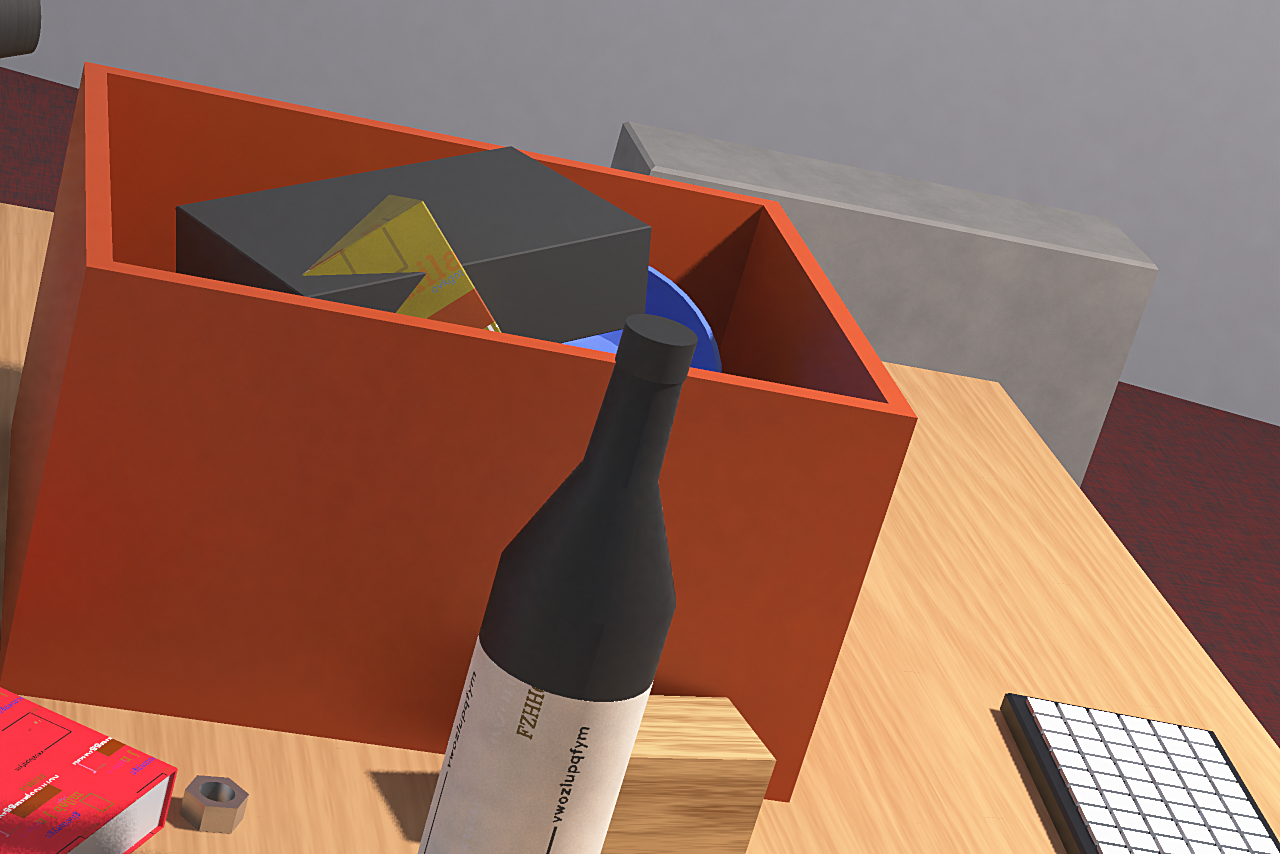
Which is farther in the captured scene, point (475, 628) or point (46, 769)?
point (475, 628)

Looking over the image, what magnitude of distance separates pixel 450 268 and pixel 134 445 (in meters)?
0.180

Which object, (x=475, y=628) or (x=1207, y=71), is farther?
(x=1207, y=71)

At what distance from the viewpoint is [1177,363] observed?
4.717 meters

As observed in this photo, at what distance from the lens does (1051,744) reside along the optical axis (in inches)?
60.01

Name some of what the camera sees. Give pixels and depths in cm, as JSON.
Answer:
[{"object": "bottle", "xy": [571, 632], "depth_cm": 112.3}]

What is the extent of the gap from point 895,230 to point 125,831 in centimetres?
155.3

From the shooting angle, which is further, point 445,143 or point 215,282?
point 445,143

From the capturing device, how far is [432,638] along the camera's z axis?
134.2 centimetres

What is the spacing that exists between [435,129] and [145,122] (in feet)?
10.387

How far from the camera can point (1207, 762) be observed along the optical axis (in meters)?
1.557

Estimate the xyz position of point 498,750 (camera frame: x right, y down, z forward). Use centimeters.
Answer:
(-5.9, 13.4, 114.9)

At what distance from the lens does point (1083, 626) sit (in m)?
1.728

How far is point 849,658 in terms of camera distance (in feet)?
5.234

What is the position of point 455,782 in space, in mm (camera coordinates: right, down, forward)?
(-78, 150, 1169)

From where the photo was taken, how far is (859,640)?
1.621 metres

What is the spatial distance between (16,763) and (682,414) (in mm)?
346

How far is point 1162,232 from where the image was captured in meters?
4.635
